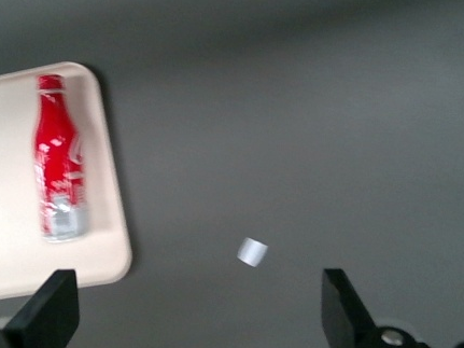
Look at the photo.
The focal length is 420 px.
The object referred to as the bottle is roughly 19 cm long.
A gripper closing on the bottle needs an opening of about 5 cm.
